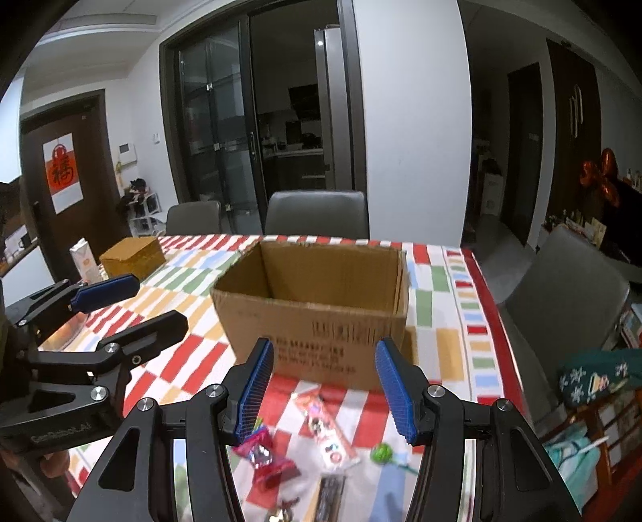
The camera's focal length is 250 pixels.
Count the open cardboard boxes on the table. One
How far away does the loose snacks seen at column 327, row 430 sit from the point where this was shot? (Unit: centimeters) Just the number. 26.2
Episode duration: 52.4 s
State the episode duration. 52.4 s
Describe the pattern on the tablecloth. Multicolored checks and stripes
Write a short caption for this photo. Robot grippers at a dining table
